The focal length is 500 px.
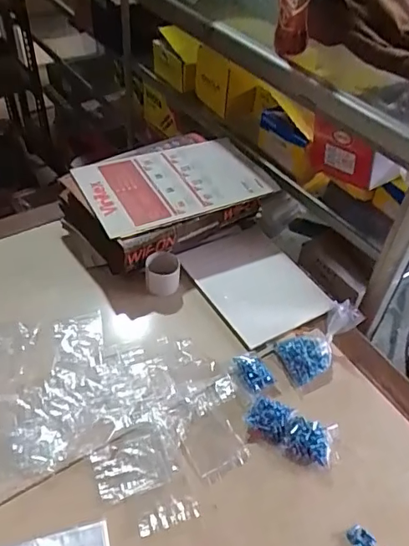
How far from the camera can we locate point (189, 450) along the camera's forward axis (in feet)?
2.280

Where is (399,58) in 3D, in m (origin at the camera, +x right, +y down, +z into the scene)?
(0.297, -0.327, 0.745)

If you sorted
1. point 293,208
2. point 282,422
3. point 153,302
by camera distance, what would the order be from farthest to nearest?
point 293,208 > point 153,302 > point 282,422

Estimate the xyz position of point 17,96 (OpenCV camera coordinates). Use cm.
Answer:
(-80.0, -75.3, 215.5)

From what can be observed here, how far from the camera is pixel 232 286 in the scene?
0.908 meters

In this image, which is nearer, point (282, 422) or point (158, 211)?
point (282, 422)

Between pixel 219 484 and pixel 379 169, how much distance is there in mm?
583

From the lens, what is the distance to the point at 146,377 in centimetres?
77.3

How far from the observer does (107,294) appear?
36.39 inches

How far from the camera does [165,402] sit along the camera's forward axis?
73.7cm

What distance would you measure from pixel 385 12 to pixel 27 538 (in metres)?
0.918

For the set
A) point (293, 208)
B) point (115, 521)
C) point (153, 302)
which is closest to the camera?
point (115, 521)

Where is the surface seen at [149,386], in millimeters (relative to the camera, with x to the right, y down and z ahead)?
(-83, 172, 762)

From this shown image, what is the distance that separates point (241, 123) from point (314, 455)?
89.5 centimetres

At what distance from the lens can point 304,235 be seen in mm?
1202

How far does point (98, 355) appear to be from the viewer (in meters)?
0.800

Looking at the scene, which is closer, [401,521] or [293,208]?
[401,521]

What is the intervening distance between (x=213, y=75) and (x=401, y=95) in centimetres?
43.9

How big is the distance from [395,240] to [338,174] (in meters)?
0.211

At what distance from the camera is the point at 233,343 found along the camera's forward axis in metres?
0.815

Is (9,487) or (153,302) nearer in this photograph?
(9,487)

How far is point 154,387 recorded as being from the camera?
76.0cm

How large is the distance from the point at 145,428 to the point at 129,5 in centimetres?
108.8
